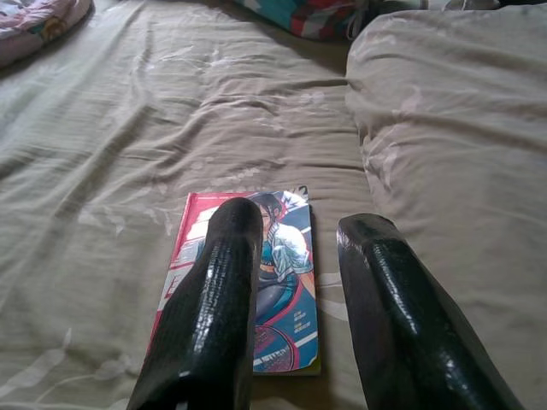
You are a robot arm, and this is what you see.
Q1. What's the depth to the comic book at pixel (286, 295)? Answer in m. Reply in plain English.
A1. Around 0.315 meters.

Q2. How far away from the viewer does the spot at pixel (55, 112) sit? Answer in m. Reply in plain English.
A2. I'd say 0.548 meters.

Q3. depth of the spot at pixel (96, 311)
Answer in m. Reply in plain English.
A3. It's roughly 0.322 meters from the lens.

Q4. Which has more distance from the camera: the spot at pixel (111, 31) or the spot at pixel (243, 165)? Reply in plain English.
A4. The spot at pixel (111, 31) sits farther back.

